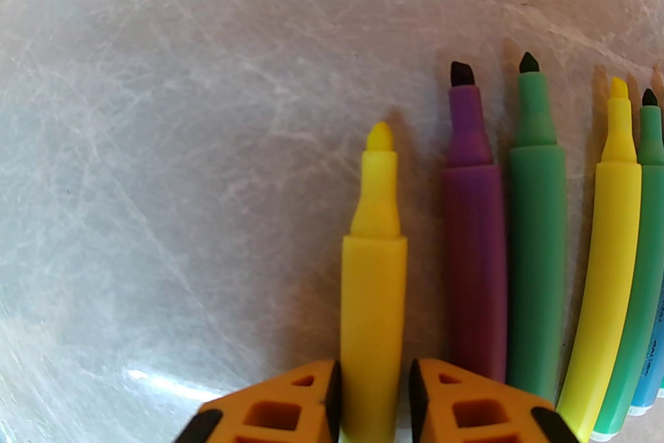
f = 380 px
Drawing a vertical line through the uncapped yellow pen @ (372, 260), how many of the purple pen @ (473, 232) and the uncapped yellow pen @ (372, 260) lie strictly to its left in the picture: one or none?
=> None
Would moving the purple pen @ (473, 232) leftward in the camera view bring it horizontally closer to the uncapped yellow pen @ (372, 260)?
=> Yes
